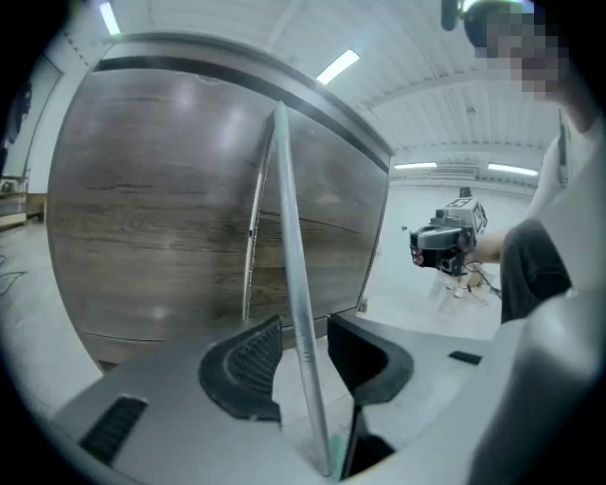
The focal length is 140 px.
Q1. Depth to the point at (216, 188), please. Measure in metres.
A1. 0.180 m.

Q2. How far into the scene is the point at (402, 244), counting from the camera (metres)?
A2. 4.249 m.

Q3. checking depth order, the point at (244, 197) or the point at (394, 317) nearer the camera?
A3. The point at (244, 197).

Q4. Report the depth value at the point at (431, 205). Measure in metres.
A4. 3.512 m.

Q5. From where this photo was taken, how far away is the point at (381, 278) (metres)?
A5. 1.645 m.

